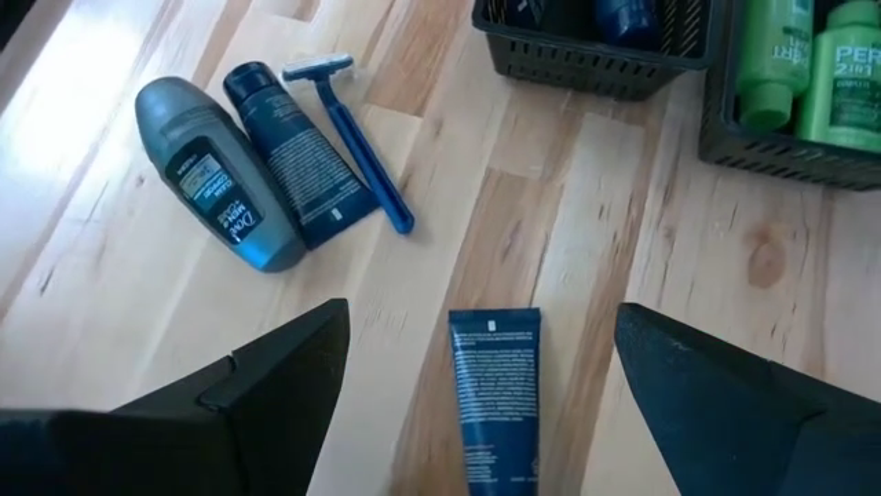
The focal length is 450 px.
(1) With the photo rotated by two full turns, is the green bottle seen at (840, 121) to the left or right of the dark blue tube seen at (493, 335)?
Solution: right
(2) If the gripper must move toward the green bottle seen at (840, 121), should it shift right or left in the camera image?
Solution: right
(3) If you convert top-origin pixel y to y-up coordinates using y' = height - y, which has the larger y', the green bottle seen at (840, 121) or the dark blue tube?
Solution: the green bottle
